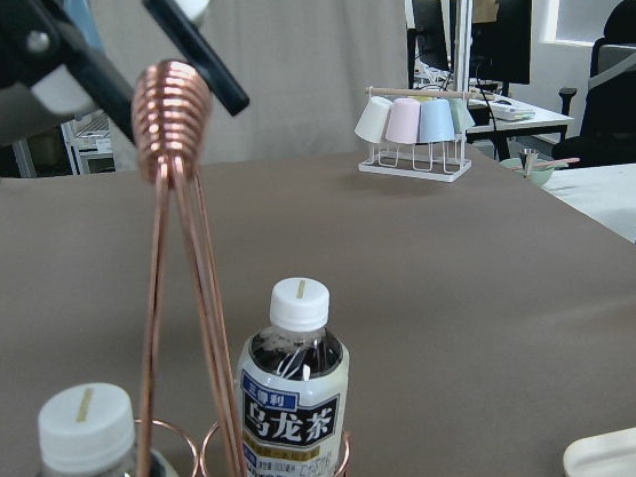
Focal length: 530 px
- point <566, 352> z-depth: 553mm
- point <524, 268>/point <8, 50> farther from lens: point <524, 268>
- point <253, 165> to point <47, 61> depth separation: 1172mm
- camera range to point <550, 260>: 751mm
